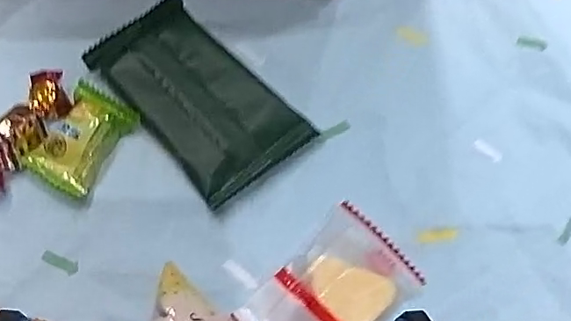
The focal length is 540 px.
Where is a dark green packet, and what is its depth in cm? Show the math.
Position in the image: (220, 122)
Opposite edges: (154, 135), (239, 61)
Apparent size = √((239 − 154)² + (135 − 61)²) = 113 px
True size ≈ 4.6 cm
Depth = focal length × true size / apparent size = 540 × 4.6 / 113 = 22.0 cm
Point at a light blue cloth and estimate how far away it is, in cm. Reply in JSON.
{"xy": [552, 174], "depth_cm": 20.2}
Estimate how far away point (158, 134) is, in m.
0.21
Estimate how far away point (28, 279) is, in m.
0.20
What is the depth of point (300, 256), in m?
0.19
